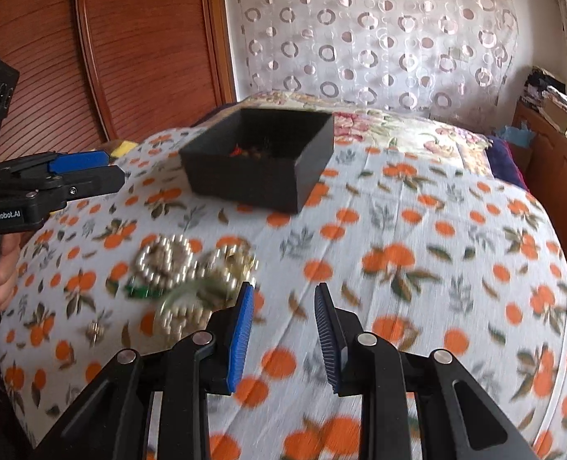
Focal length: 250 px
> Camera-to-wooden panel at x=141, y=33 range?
664 millimeters
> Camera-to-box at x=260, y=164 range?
201 millimeters
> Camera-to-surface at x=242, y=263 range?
186 millimeters
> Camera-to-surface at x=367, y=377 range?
64 millimeters
